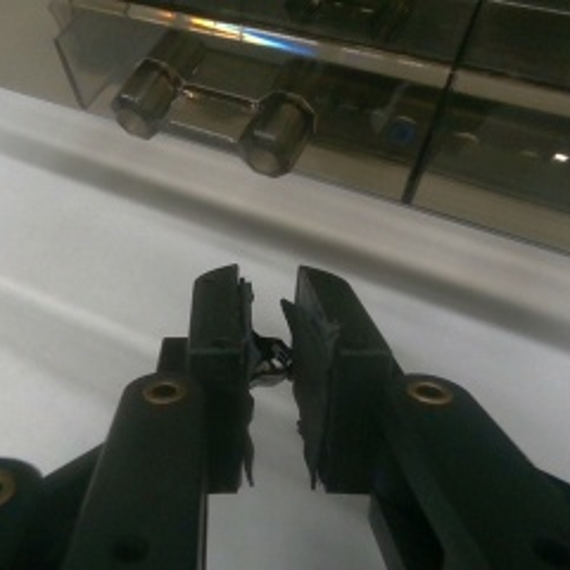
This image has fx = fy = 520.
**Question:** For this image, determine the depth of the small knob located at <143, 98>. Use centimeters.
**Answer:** Approximately 8.9 centimeters

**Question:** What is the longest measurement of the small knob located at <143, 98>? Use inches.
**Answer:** Approximately 0.5 inches

